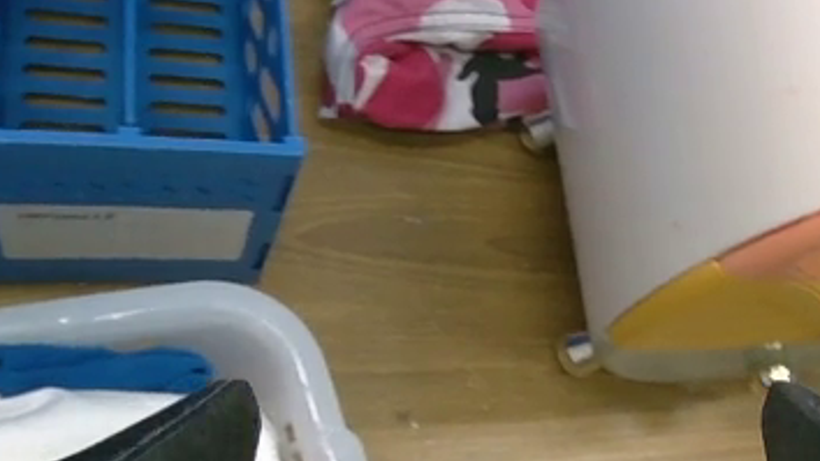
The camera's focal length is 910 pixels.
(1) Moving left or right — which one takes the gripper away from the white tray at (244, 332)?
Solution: right
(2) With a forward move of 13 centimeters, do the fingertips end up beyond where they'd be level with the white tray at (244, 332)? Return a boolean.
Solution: True
